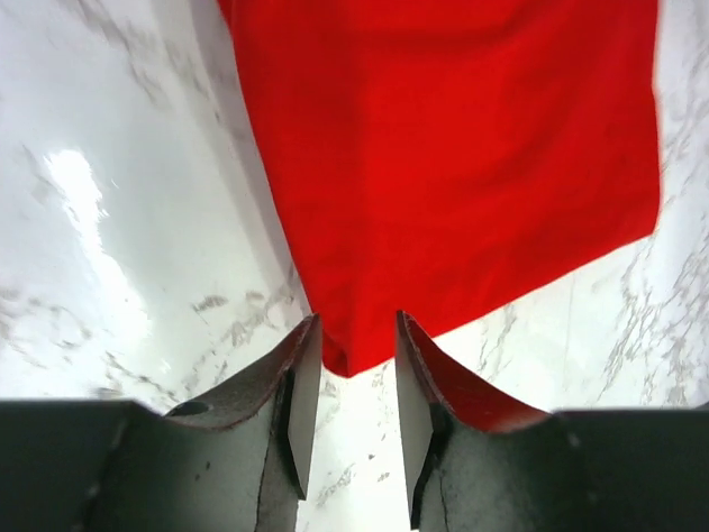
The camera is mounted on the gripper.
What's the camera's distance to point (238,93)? 7.3 inches
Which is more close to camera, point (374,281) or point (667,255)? Point (374,281)
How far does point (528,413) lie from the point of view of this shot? 2.8 inches
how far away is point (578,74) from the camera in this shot 9.2 inches
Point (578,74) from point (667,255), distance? 8.1 inches
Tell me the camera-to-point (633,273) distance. 13.5 inches
